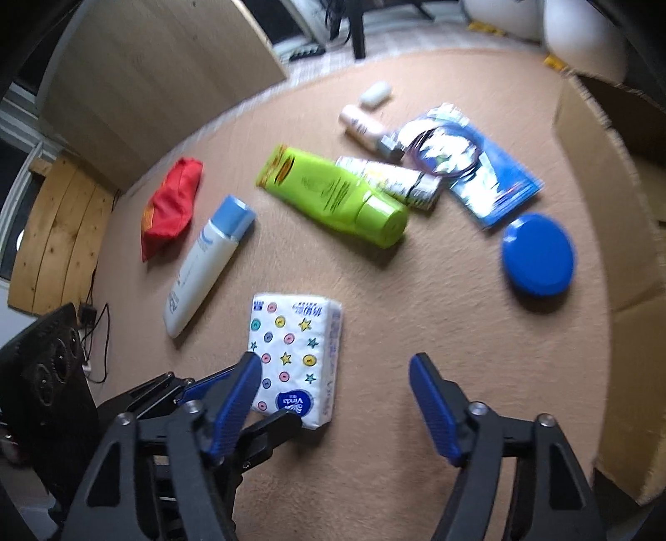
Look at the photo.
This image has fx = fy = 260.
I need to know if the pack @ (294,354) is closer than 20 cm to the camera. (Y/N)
Y.
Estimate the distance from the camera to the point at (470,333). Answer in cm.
Roughly 12.9 cm.
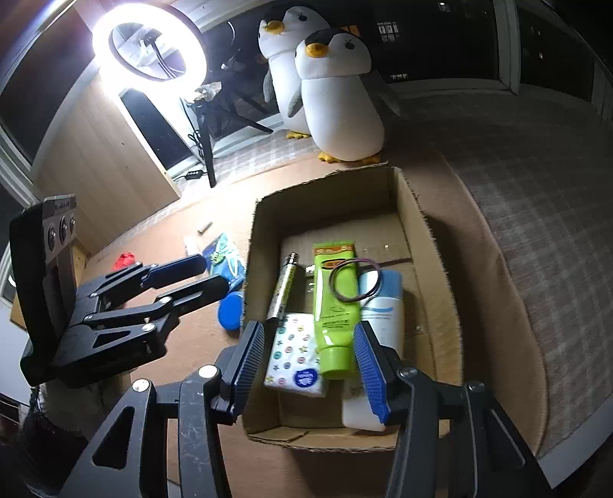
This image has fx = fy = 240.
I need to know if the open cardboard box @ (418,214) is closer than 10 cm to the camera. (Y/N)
N.
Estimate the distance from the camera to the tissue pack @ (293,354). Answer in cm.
Roughly 20.1 cm.
